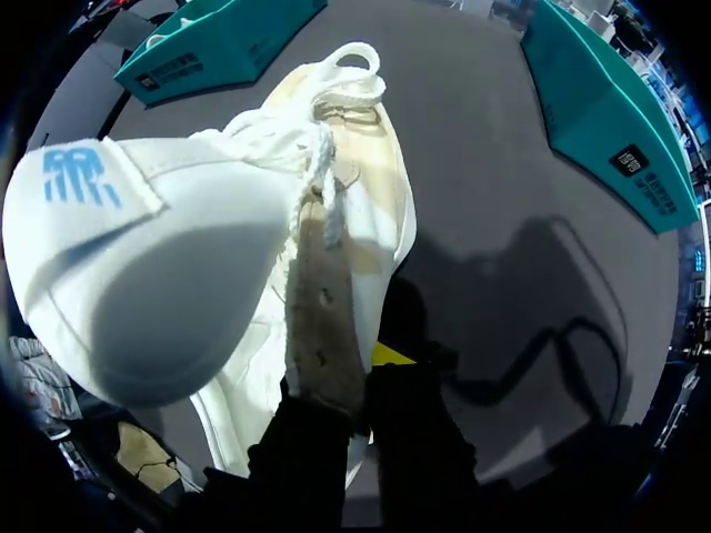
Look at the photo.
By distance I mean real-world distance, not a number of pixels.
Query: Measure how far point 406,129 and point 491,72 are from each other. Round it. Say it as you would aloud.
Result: nineteen centimetres
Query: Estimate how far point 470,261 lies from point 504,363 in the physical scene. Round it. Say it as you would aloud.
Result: eleven centimetres
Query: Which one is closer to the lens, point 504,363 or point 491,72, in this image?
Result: point 504,363
